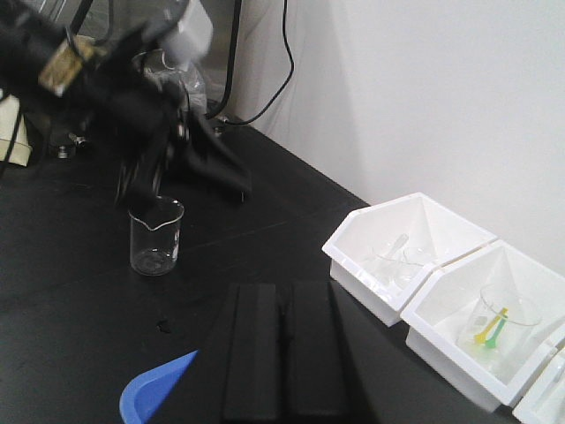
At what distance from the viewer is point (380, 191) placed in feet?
3.082

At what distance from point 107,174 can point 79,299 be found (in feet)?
1.176

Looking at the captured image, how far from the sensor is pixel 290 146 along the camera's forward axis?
1.141m

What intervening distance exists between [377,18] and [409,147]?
266 mm

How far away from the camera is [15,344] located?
502 mm

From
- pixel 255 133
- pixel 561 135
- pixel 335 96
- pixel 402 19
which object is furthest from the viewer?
pixel 255 133

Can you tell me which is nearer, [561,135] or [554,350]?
[554,350]

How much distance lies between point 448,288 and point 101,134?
0.499 metres

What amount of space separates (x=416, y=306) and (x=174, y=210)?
36.7 centimetres

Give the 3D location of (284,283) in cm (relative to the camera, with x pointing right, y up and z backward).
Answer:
(0.3, -13.3, -67.8)

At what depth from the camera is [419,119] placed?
0.837 m

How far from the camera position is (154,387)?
18.20 inches

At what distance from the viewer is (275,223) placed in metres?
0.829

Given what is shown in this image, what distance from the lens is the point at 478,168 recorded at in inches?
30.07

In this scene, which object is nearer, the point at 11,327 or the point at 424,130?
the point at 11,327

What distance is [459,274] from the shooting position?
0.615m

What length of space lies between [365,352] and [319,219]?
0.791m

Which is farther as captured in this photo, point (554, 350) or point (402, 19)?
point (402, 19)

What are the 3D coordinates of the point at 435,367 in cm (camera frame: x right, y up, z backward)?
(20.0, -22.0, -57.3)

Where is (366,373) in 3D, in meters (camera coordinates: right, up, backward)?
(0.015, -0.030, -0.076)

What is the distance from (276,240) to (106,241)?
0.284m

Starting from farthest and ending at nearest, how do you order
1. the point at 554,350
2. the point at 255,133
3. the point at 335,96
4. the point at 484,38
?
1. the point at 255,133
2. the point at 335,96
3. the point at 484,38
4. the point at 554,350

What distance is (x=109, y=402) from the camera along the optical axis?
465 millimetres
